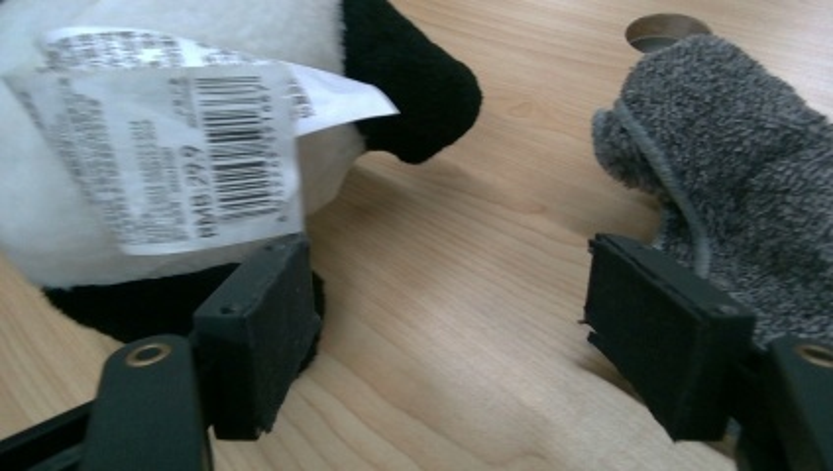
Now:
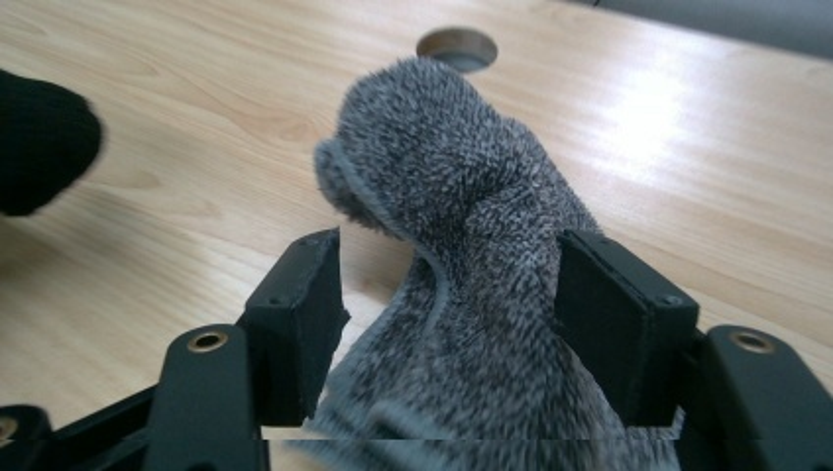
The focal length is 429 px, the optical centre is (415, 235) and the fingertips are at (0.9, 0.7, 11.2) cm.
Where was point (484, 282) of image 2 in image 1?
[776, 232]
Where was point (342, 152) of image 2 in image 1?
[632, 117]
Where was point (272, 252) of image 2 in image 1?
[518, 208]
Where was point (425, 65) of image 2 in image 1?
[716, 41]
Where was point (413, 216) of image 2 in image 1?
[695, 174]
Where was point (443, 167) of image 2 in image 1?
[740, 130]
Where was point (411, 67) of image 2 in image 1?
[704, 43]
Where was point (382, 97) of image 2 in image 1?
[679, 69]
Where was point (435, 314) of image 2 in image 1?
[702, 264]
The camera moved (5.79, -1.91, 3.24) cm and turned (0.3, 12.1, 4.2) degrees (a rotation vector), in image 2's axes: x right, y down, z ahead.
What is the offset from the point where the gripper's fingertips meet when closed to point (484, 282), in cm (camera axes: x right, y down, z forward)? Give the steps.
In image 1: (776, 232)
Lens distortion: small
With the camera's turn undone = (776, 232) rotated by (-0.3, -12.1, -4.2) degrees = (642, 215)
Parallax in x = 642 - 484 = 158 px
Pixels from centre = 642 - 415 = 227 px
Depth = (focal length * move right - pixels from centre * move ahead) / parallax = (429 * 5.79 - 227 * 3.24) / 158 = (2483.91 - 735.48) / 158 = 1748.43 / 158 = 11.1 cm
Right of the camera = (x - centre x) * depth / focal length = (484 - 415) * 11.1 / 429 = 1.8 cm
Down from the camera = (y - centre y) * depth / focal length = (282 - 235) * 11.1 / 429 = 1.2 cm
Offset = (right, down, depth) - fingertips = (1.8, 1.2, 11.1) - (0.9, 0.7, 11.2) = (0.9, 0.5, -0.1) cm
Is that point where the fingertips would close? yes
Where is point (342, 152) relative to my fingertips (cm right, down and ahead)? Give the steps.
In image 1: (632, 117)
Lens distortion: small
With the camera's turn undone = (632, 117) rotated by (-0.3, -12.1, -4.2) degrees = (520, 117)
Parallax in x = 520 - 342 = 178 px
Pixels from centre = 520 - 415 = 105 px
Depth = (focal length * move right - pixels from centre * move ahead) / parallax = (429 * 5.79 - 105 * 3.24) / 178 = (2483.91 - 340.2) / 178 = 2143.71 / 178 = 12.0 cm
Right of the camera = (x - centre x) * depth / focal length = (342 - 415) * 12.0 / 429 = -2.0 cm
Down from the camera = (y - centre y) * depth / focal length = (152 - 235) * 12.0 / 429 = -2.3 cm
Offset = (right, down, depth) - fingertips = (-2.0, -2.3, 12.0) - (0.9, 0.7, 11.2) = (-2.9, -3.0, 0.8) cm
Is that point where the fingertips would close? no
